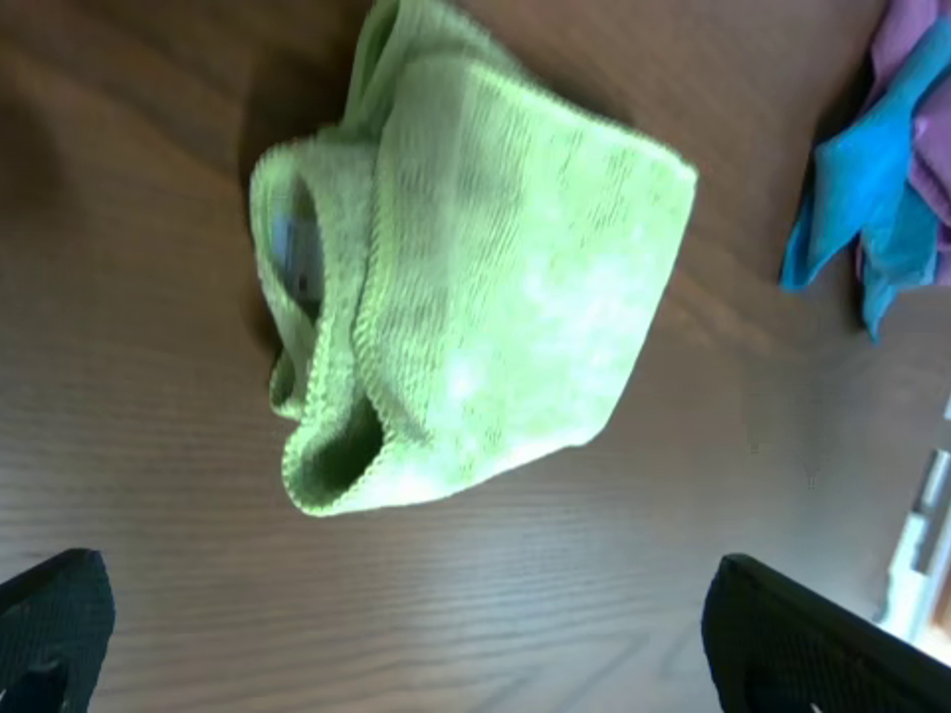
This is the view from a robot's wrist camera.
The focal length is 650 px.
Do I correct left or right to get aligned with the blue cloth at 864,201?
right
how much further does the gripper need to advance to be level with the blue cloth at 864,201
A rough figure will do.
0.29 metres
